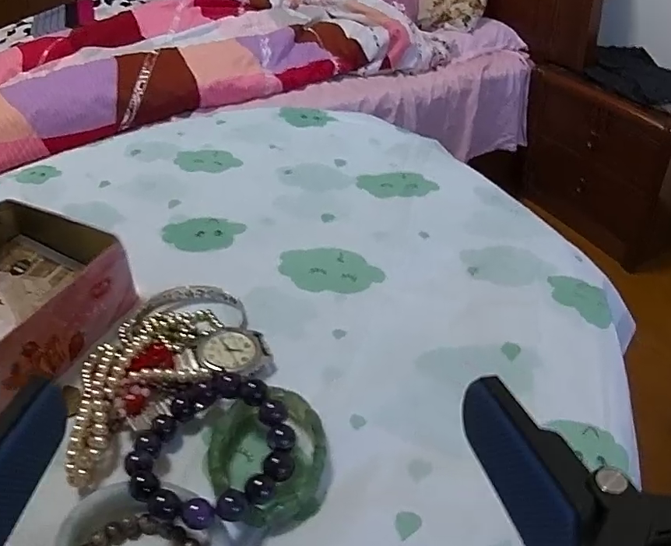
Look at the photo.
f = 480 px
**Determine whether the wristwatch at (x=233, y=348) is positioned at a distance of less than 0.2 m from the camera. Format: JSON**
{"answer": false}

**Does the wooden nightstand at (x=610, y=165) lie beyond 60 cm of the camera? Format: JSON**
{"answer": true}

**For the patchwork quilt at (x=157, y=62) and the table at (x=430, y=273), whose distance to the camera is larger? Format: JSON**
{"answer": "patchwork quilt"}

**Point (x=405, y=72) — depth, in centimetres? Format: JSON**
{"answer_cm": 119.8}

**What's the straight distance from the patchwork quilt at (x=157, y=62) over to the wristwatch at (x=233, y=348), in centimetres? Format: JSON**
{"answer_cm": 90.0}

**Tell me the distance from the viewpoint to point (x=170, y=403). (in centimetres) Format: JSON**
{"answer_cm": 22.0}

